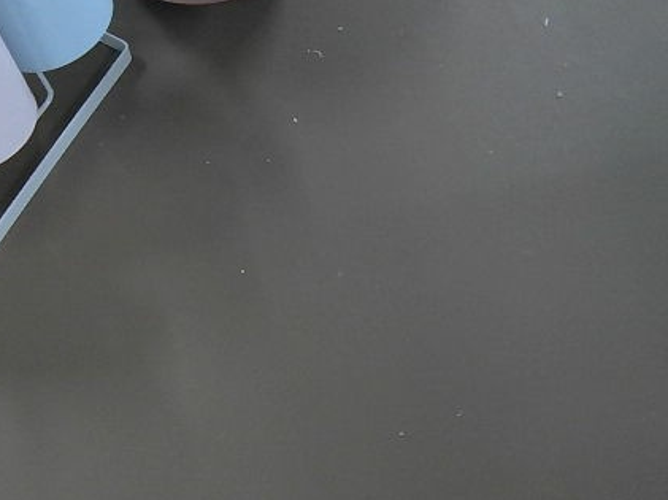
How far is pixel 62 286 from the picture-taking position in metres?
0.44

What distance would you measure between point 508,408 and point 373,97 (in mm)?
219

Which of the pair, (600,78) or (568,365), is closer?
(568,365)

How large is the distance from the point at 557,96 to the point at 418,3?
4.64 inches

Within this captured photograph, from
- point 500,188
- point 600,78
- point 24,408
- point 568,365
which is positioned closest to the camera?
point 24,408

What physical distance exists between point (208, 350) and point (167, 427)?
0.05 m

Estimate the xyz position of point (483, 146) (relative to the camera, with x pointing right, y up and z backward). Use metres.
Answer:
(0.098, 0.068, -0.495)

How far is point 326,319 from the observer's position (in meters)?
0.45

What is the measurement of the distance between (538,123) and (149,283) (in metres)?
0.28

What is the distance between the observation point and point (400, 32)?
523 mm

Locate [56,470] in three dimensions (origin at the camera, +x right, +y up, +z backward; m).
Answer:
(-0.154, -0.122, -0.401)

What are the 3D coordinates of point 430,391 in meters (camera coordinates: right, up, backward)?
(0.056, -0.082, -0.435)

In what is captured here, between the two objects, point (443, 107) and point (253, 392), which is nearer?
point (253, 392)

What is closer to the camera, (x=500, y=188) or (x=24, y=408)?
(x=24, y=408)

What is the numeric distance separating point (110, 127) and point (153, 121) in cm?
2.8

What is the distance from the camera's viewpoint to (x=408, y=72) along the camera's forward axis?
1.678ft

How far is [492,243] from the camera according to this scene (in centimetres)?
47.1

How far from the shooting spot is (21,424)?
0.41 metres

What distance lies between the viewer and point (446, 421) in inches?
16.91

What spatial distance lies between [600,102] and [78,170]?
0.35 metres

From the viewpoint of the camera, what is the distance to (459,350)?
44.5cm

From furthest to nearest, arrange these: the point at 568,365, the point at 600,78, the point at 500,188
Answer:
the point at 600,78 > the point at 500,188 > the point at 568,365

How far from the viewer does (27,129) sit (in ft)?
1.25
